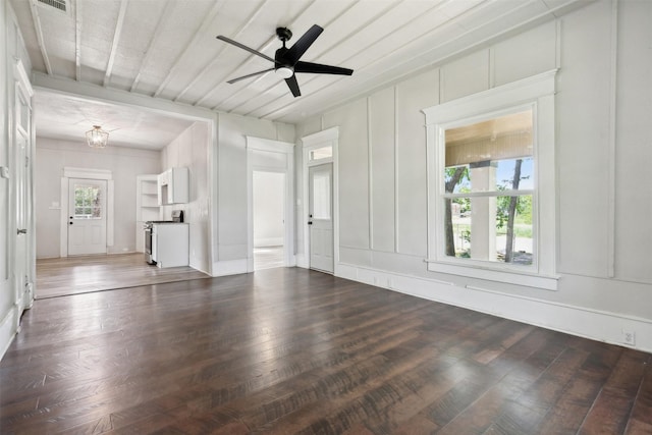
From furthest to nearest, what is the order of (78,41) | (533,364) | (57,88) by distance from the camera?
(57,88) → (78,41) → (533,364)

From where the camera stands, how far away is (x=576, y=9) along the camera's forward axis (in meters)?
2.93

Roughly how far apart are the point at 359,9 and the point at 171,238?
5.72 meters

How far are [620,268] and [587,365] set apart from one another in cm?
97

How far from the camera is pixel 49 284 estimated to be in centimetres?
498

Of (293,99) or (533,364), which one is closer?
(533,364)

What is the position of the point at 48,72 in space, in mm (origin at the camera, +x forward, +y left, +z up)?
(4238, 3776, 1968)

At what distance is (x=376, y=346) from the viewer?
271cm

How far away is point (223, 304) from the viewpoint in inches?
157

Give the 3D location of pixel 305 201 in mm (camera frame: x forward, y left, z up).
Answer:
(6523, 437, 341)

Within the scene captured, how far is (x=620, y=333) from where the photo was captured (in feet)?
8.95

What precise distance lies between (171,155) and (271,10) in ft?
21.1

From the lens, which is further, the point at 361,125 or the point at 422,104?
the point at 361,125

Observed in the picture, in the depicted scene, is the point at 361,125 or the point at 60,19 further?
the point at 361,125

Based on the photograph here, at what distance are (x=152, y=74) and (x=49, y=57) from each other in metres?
1.11

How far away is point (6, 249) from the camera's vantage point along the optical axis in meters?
2.76

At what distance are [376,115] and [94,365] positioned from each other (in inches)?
178

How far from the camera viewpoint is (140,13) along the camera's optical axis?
305 centimetres

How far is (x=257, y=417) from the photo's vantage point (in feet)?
5.82

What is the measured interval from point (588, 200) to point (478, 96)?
161 cm

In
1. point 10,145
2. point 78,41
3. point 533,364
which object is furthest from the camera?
point 78,41

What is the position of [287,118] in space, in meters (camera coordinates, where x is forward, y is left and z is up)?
(6.44, 0.79, 2.04)

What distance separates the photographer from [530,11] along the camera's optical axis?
9.81 feet
